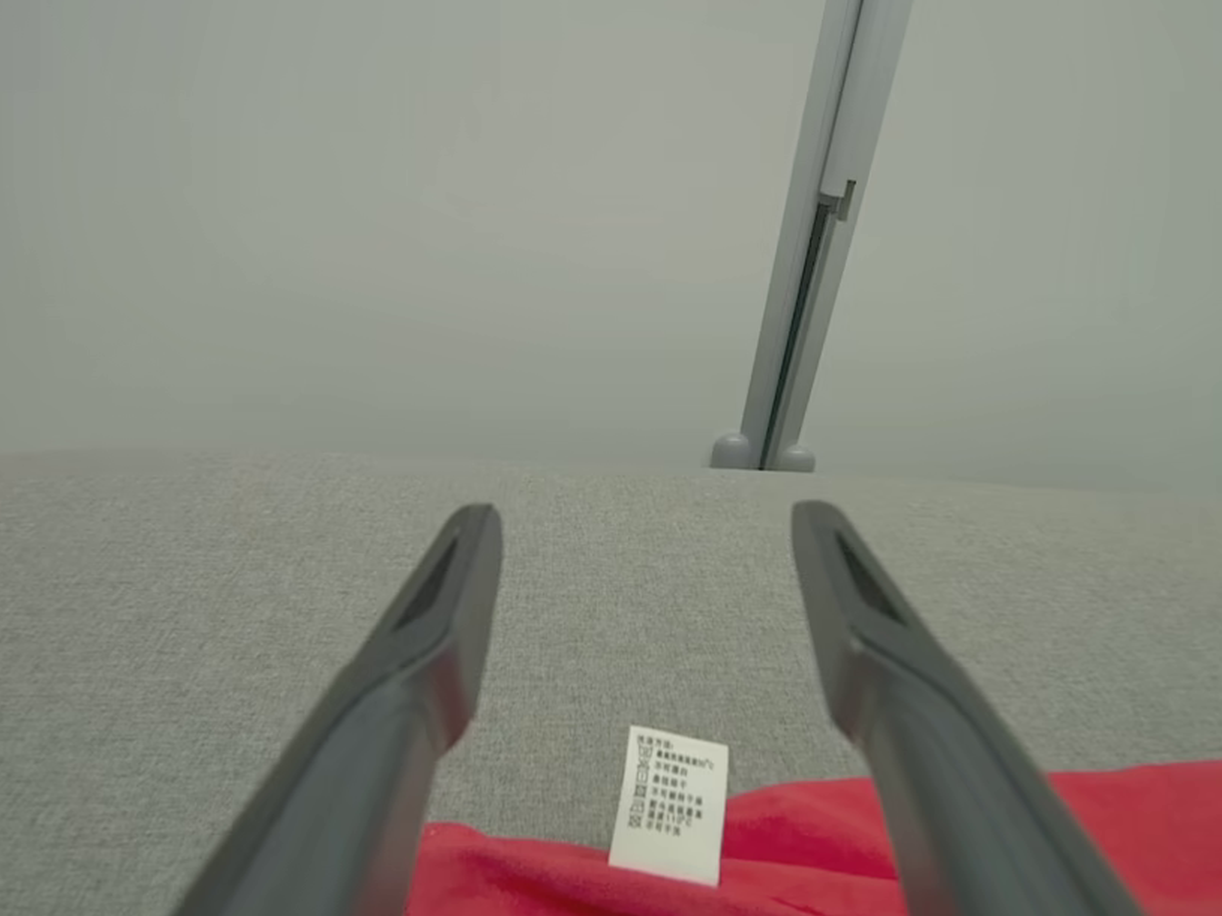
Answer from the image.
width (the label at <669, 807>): 1 inch
